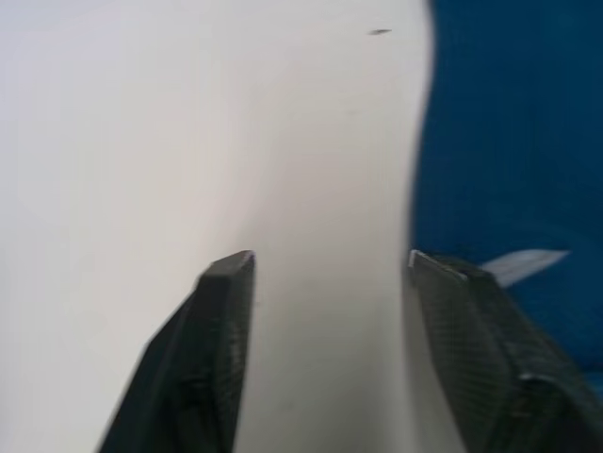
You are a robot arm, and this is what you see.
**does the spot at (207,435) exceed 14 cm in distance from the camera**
No.

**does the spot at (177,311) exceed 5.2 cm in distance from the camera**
Yes.

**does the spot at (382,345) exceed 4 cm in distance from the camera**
Yes.

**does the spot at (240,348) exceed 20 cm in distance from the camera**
No.

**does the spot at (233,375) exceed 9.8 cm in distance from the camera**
No.

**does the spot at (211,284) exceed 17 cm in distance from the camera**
No.

